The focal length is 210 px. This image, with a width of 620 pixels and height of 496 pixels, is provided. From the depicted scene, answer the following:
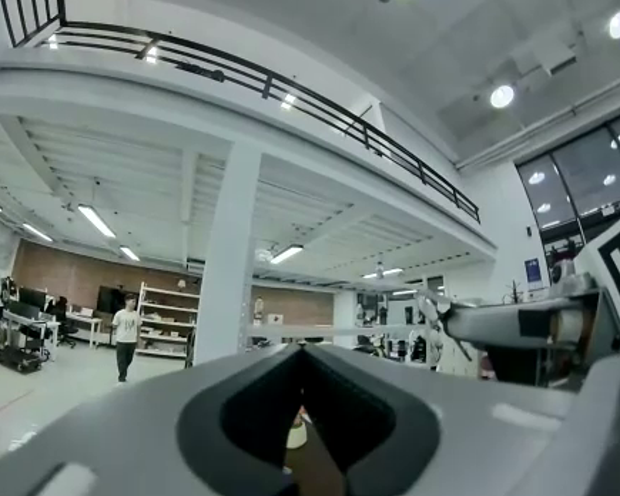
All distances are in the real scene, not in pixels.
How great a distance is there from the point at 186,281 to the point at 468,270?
6799 millimetres

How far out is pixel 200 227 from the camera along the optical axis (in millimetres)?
3277

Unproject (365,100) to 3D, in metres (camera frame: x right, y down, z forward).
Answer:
(1.095, -2.847, 3.616)

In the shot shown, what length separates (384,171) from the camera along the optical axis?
6.274 ft

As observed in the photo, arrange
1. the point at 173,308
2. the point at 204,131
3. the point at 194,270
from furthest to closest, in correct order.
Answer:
the point at 194,270 > the point at 173,308 > the point at 204,131

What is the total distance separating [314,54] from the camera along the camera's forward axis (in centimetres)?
245.1

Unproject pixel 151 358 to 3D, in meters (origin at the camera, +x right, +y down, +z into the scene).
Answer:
(-3.517, 2.506, 3.839)

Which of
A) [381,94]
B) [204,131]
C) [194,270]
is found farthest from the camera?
[194,270]

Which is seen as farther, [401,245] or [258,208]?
[401,245]

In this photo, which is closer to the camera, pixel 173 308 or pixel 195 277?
pixel 173 308

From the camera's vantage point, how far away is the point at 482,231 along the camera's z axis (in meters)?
3.29

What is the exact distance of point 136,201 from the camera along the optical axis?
2.40 m

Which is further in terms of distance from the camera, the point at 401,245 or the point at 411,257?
the point at 411,257

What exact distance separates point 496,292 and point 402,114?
13.278 ft

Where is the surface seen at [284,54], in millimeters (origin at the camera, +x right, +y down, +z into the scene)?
(-452, -3661, 3225)

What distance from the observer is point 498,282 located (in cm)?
369.9

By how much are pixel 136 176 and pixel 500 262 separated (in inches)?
248.77

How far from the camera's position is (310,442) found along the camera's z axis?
640 mm

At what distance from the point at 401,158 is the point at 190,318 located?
5.49 m

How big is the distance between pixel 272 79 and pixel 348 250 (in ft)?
10.25

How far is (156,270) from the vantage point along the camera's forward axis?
462.8cm

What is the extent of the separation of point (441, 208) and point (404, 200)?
2.604ft

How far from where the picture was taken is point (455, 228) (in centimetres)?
277.5
